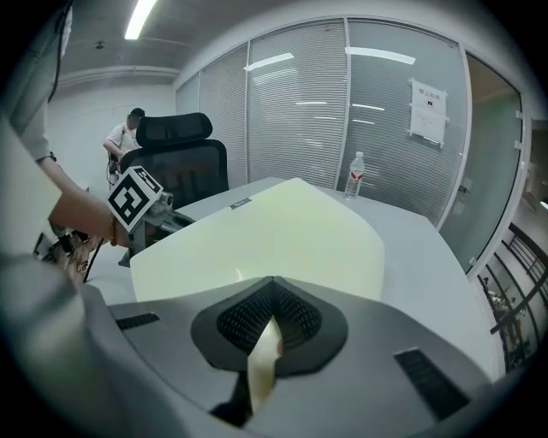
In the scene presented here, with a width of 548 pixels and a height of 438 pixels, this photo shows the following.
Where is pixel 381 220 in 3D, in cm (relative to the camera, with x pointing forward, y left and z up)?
(42.0, -40.6, -1.4)

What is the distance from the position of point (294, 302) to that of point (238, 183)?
1812 millimetres

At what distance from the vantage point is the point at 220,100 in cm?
129.5

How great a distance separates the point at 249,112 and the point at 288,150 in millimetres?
659

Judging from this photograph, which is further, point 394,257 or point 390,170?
point 390,170

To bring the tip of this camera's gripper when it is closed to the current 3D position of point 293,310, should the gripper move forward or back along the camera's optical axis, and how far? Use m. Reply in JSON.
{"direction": "back", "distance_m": 0.030}

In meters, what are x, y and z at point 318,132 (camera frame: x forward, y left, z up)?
(0.987, -0.367, 0.735)

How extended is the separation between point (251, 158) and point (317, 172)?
797mm

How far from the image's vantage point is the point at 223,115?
136.7 centimetres

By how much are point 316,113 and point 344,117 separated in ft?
0.798

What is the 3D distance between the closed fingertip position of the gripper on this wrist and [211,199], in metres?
0.493

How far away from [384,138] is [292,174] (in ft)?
2.909

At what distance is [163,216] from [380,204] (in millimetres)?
821

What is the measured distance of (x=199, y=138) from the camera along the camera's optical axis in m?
0.508

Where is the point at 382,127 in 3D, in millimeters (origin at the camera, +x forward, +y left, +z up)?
(717, -821, 686)

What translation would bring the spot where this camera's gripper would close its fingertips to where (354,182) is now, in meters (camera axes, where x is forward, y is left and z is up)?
(0.408, -0.356, 0.203)

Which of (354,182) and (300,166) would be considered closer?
(354,182)

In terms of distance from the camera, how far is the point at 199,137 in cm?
50.8

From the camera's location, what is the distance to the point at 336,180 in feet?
3.522

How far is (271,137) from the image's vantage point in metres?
1.225

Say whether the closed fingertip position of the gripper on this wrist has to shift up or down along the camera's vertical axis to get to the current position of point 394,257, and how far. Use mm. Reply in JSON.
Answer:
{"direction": "down", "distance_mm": 52}

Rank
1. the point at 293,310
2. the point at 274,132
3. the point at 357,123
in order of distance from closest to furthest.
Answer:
the point at 293,310
the point at 357,123
the point at 274,132

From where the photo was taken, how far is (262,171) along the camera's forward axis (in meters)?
1.459

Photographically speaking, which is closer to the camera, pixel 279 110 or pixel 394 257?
pixel 394 257

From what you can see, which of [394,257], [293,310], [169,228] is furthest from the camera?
[394,257]

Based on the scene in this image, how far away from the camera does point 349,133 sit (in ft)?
2.850

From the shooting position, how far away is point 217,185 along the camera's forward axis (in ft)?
2.159
